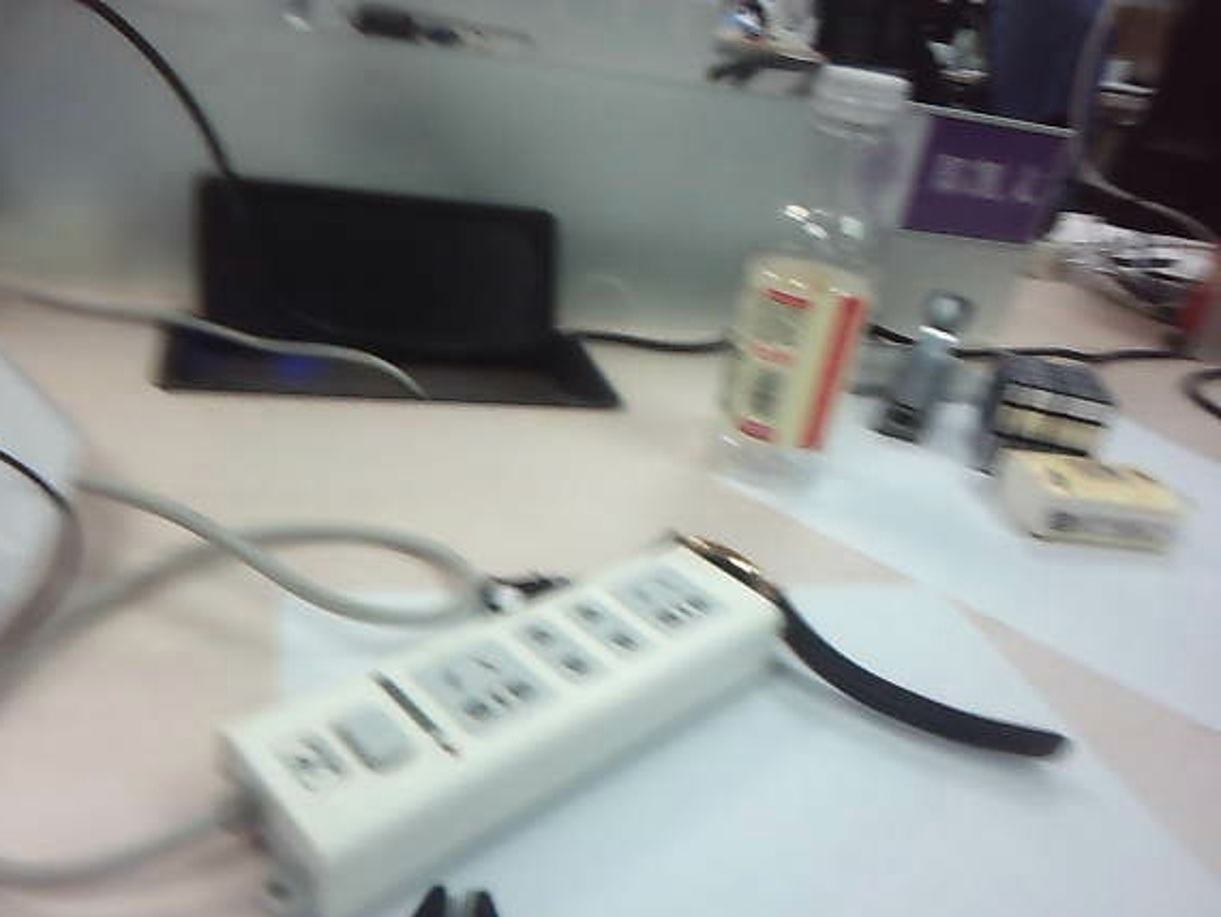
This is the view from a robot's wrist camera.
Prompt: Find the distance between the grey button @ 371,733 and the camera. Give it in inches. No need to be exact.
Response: 11 inches

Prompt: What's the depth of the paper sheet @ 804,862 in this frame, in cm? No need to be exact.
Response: 30 centimetres

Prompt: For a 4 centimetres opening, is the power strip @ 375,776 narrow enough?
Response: no

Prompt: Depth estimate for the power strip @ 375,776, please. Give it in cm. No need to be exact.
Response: 26 centimetres

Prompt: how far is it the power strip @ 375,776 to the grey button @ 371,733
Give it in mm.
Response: 15 millimetres

